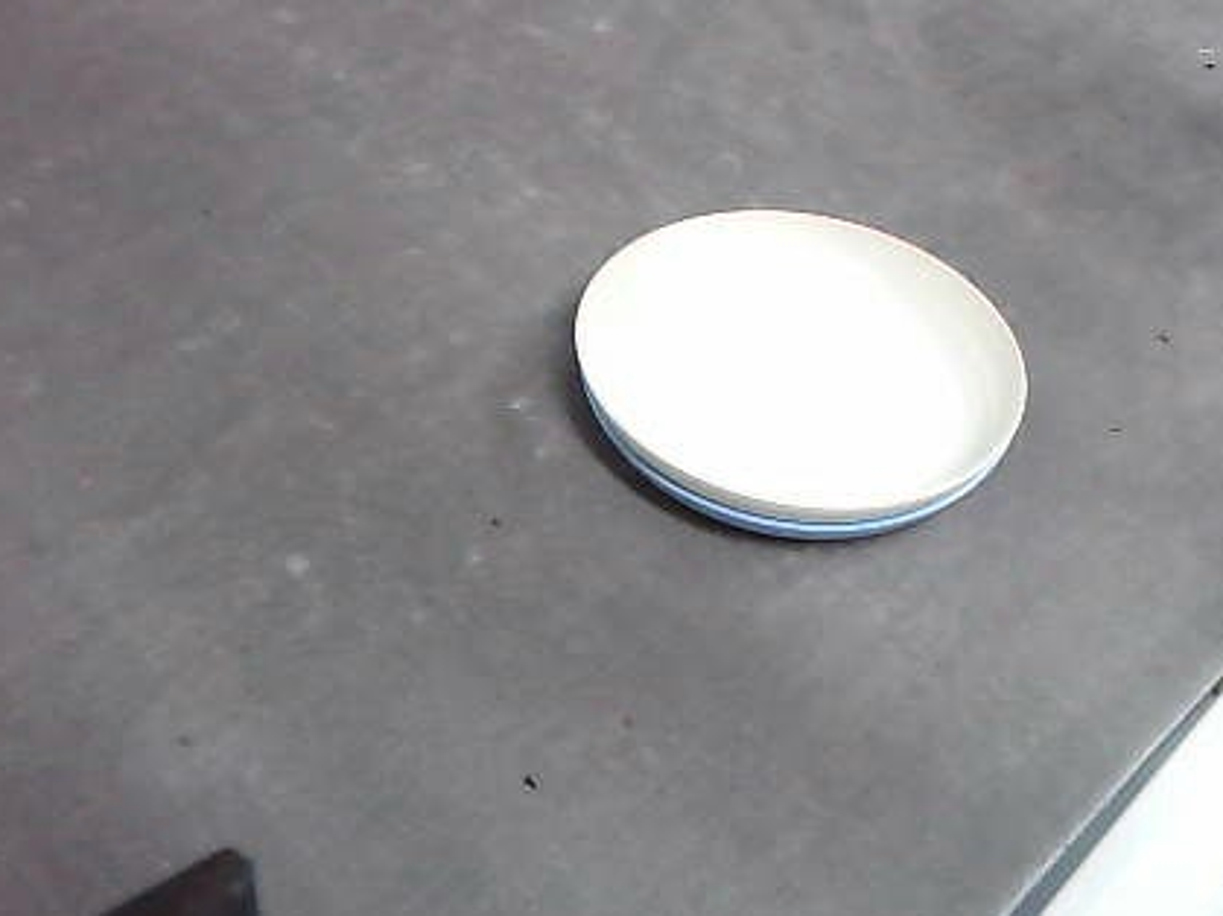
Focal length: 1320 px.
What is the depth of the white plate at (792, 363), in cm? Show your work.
Real size ≈ 20.2 cm
Opposite edges: (578, 312), (1017, 421)
Size in the image = √((1017 - 578)² + (421 - 312)²) = 452 px
Depth = focal length · real size / size in the image = 1320 · 20.2 / 452 = 59.0 cm
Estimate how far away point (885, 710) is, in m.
0.52
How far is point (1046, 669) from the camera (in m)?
0.54
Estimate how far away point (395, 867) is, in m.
0.46
